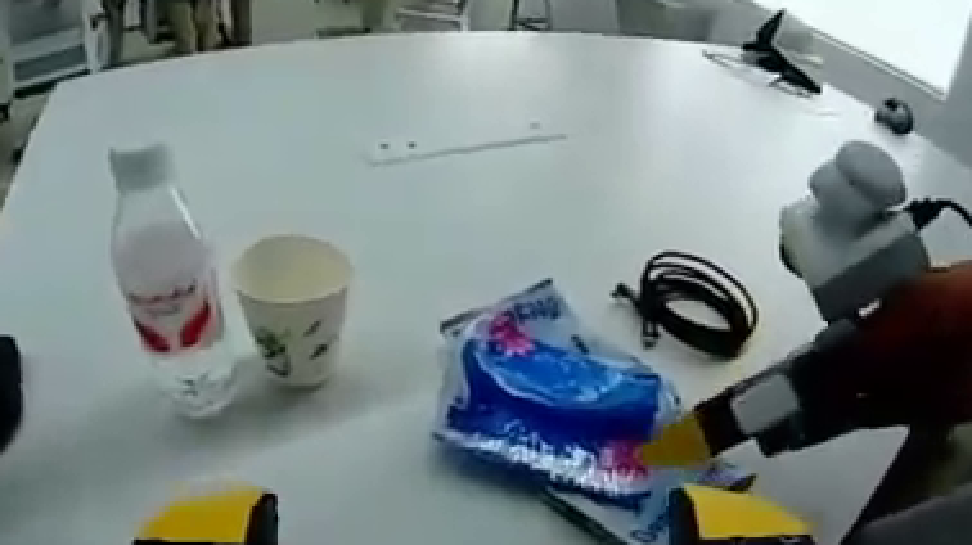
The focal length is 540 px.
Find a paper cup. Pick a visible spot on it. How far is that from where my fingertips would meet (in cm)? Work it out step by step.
Where the fingertips would meet: at (463, 467), depth ≈ 12.4 cm
Paper cup: at (289, 273), depth ≈ 32.2 cm
Forward = object depth - fingertip depth = 32.2 - 12.4 = 19.8 cm
Right of the fingertips ≈ -11.2 cm
Down from the fingertips ≈ -4.1 cm
Total distance = √(forward² + right² + down²) = √(19.8² + (-11.2)² + (-4.1)²) = 23.1 cm
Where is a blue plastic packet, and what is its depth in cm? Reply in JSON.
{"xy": [546, 402], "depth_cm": 30.6}
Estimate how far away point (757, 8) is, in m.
2.352
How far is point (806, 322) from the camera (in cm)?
45.5
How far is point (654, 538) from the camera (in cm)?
24.6
